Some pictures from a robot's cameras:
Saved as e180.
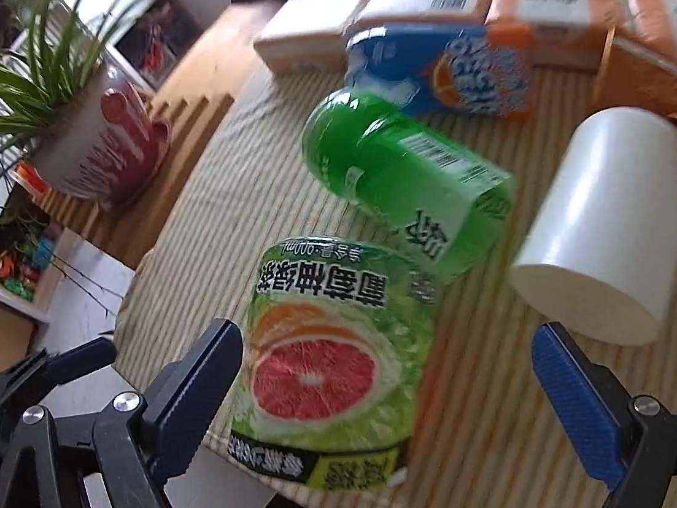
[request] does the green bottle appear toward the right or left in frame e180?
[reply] right
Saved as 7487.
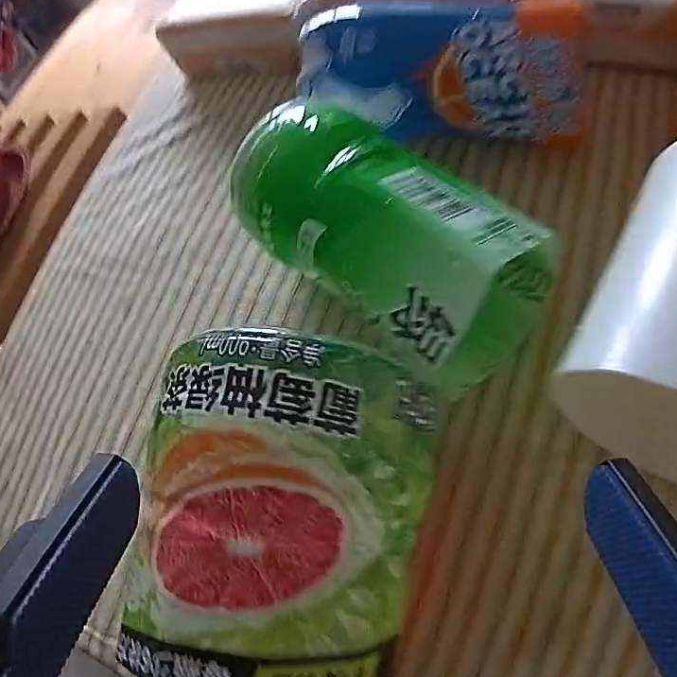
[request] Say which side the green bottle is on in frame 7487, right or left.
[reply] right
